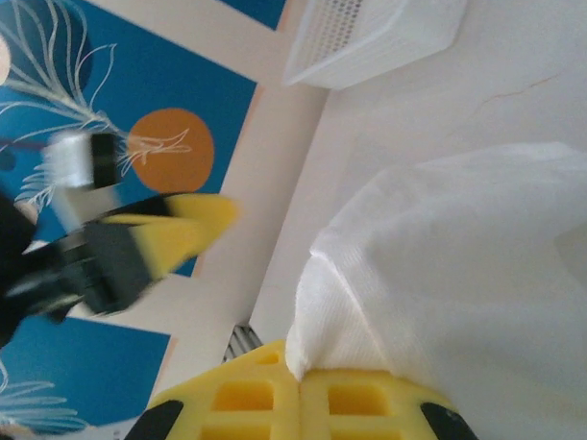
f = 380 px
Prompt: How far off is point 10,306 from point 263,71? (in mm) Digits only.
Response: 603

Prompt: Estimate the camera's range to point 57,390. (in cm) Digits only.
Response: 68.7

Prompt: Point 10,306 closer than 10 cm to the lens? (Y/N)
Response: N

